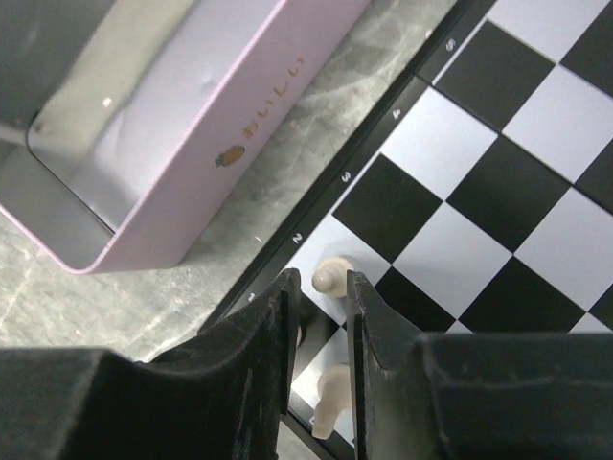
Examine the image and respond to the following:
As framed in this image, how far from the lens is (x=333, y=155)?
18.6cm

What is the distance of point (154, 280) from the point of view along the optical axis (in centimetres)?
21.0

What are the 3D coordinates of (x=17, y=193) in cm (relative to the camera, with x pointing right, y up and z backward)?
(-12.4, 1.6, -18.8)

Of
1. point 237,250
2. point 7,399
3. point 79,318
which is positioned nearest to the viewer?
point 7,399

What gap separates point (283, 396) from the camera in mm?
126

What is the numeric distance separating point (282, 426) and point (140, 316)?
8.8 centimetres

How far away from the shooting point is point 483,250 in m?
0.150

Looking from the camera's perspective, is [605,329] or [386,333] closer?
[386,333]

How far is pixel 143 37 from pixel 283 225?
127 millimetres

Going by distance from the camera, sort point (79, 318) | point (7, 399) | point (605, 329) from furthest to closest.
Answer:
point (79, 318), point (605, 329), point (7, 399)

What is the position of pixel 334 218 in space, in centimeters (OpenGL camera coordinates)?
(1.2, 0.5, -16.8)

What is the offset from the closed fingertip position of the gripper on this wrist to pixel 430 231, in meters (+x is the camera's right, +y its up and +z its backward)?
(0.042, 0.017, -0.007)

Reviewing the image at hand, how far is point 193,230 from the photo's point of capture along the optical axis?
195mm

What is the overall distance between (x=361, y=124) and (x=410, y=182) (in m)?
0.032

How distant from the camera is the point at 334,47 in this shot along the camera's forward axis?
18.6cm

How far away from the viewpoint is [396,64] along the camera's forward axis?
0.587 feet

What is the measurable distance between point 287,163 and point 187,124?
0.182 ft

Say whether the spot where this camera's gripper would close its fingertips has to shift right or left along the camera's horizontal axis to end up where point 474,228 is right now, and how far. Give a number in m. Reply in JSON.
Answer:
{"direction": "right", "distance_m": 0.057}

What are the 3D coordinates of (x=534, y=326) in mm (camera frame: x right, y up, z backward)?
(82, -35, -143)

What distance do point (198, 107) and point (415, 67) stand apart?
0.105m

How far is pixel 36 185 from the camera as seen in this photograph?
0.675 feet

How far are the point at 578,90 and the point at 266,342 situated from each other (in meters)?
0.140

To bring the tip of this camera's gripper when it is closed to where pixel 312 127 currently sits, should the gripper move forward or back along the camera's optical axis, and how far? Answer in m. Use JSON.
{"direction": "forward", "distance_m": 0.040}

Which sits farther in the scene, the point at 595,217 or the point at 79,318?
the point at 79,318

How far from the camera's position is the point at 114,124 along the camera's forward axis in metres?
0.218

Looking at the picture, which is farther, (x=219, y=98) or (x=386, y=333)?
(x=219, y=98)

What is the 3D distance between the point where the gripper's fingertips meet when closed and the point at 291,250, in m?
0.028
